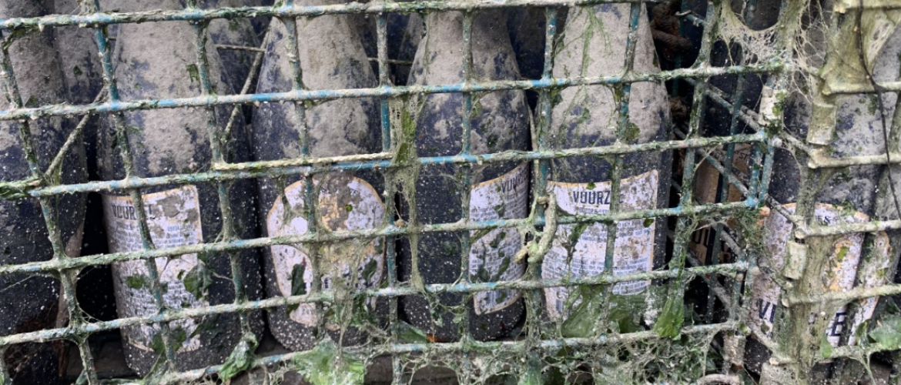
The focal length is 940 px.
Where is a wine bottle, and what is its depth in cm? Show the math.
Position in the image: (485, 179)
Edge pixels: (466, 330), (474, 16)
Span in pixels = sqrt((474 - 466)**2 + (330 - 16)**2) = 314 px
Actual span ~ 20.9 cm
Depth = focal length * actual span / span in pixels = 940 * 20.9 / 314 = 62.6 cm
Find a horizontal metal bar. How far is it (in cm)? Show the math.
Position in the image: (356, 166)
Edge pixels: (5, 182), (762, 138)
Span in pixels = sqrt((762 - 5)**2 + (182 - 138)**2) = 758 px
Actual span ~ 42.0 cm
Depth = focal length * actual span / span in pixels = 940 * 42.0 / 758 = 52.1 cm
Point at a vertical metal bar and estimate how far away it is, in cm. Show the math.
Position in the image: (725, 189)
Edge pixels: (708, 323), (741, 74)
Span in pixels = sqrt((741 - 708)**2 + (323 - 74)**2) = 251 px
Actual span ~ 16.3 cm
Depth = focal length * actual span / span in pixels = 940 * 16.3 / 251 = 61.0 cm
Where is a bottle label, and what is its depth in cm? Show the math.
Position in the image: (169, 270)
Edge pixels: (152, 349), (153, 193)
Span in pixels = sqrt((153 - 152)**2 + (349 - 193)**2) = 156 px
Actual span ~ 10.2 cm
Depth = focal length * actual span / span in pixels = 940 * 10.2 / 156 = 61.5 cm
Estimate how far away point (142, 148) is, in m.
0.617
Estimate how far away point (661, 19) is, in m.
0.685
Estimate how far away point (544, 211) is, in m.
0.556
